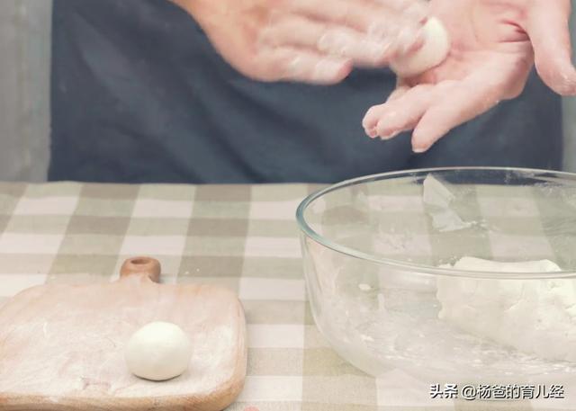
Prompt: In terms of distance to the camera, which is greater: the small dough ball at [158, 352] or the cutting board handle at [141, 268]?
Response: The cutting board handle

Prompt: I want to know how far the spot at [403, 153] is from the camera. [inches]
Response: 55.1 in

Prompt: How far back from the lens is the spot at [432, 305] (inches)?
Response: 42.6 in

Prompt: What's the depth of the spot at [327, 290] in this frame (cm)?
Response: 107.1 cm

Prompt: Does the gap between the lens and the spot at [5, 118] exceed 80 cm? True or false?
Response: True

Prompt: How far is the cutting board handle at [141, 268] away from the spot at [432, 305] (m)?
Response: 0.230 m

